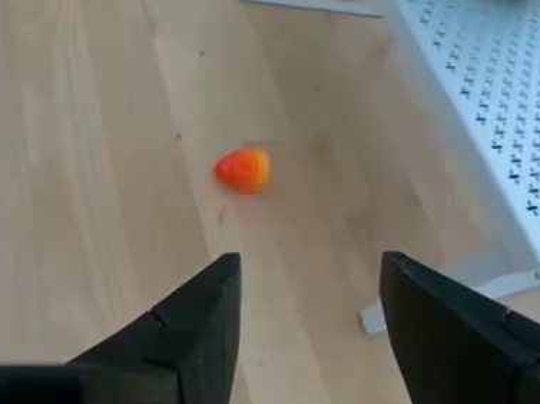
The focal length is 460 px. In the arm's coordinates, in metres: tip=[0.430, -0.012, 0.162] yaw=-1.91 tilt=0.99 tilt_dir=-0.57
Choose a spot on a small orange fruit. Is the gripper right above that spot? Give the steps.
Small orange fruit: pixel (244, 169)
Going straight down, the gripper lands at: (177, 394)
Error right in the image: about 0.024 m
Error up in the image: about 0.133 m
Image right, in the arm's axes = (cos(yaw), sin(yaw)) = (cos(-1.91), sin(-1.91)) = (-0.333, -0.943)
Image up, in the arm's axes = (-sin(yaw), cos(yaw)) = (0.943, -0.333)
Move = error right * image right + error up * image up = 0.024 * (-0.333, -0.943) + 0.133 * (0.943, -0.333) = (0.117, -0.067) m
New position = tip + move = (0.430, -0.012) + (0.117, -0.067) = (0.547, -0.079) m
Distance to move = sqrt(0.117^2 + (-0.067)^2) = 0.135 m
Lined up (within 0.02 m)? 0.135 >= 0.02, so no
